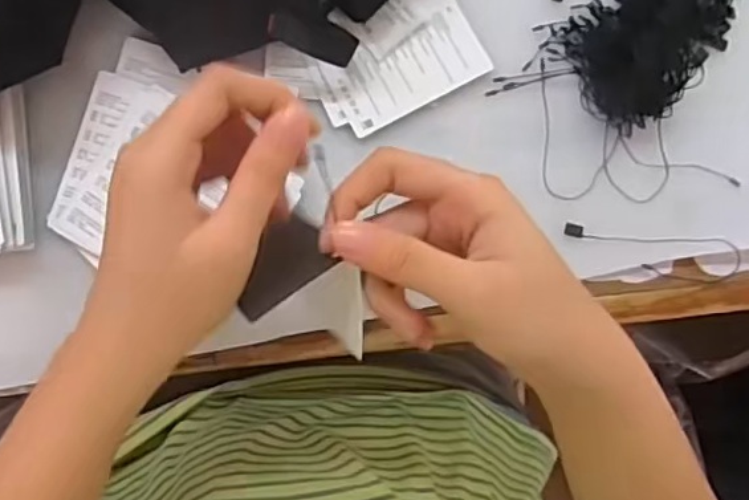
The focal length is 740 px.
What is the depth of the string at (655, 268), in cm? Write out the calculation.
Edges: (563, 236), (741, 253)
Physical span ≈ 10.4 cm
Span in the image = sqrt((741 - 563)^2 + (253 - 236)^2) = 179 px
Distance = focal length * physical span / span in the image = 740 * 10.4 / 179 = 43.0 cm
